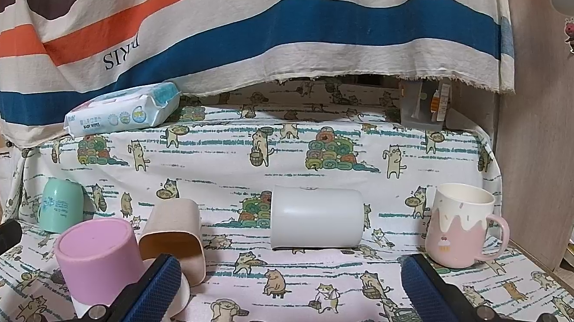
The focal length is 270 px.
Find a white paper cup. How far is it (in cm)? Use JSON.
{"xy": [317, 218], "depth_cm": 30.2}
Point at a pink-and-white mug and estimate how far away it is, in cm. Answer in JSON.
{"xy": [461, 210], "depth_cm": 25.3}
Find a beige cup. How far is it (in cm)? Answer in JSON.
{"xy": [172, 227], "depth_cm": 24.1}
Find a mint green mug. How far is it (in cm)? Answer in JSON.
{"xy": [69, 190], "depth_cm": 32.7}
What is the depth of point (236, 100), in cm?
49.4
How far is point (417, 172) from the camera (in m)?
0.382
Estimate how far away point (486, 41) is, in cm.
27.1
